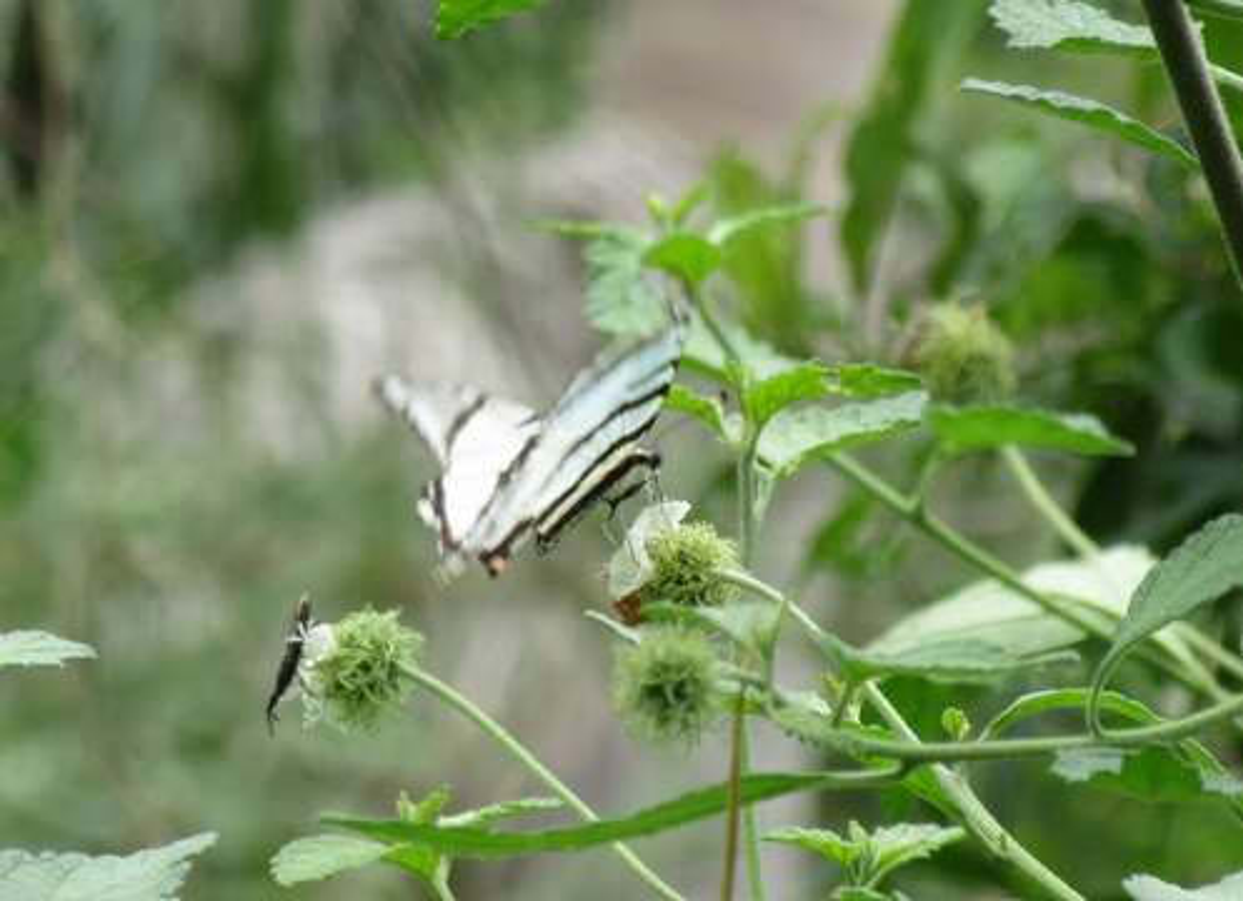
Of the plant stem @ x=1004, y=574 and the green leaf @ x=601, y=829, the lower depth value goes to the green leaf.
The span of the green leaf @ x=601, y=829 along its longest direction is 57 millimeters.
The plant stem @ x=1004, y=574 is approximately 2 millimeters in width.
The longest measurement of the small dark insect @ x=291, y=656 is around 17 millimeters.
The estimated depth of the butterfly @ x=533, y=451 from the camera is 389 millimeters.
